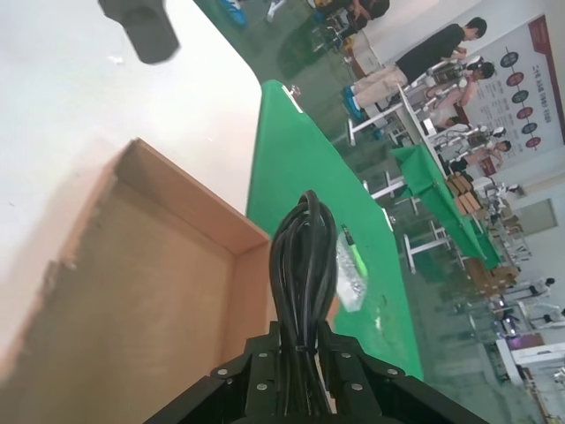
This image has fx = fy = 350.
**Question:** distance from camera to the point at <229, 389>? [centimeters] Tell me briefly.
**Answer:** Seen from the camera, the point at <229, 389> lies at a depth of 10.7 cm.

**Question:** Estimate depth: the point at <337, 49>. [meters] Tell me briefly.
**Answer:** The camera is separated from the point at <337, 49> by 4.840 m.

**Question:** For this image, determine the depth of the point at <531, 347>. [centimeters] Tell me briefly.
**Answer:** The z-distance from the camera to the point at <531, 347> is 414.4 cm.

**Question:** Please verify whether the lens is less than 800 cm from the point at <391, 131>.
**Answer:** yes

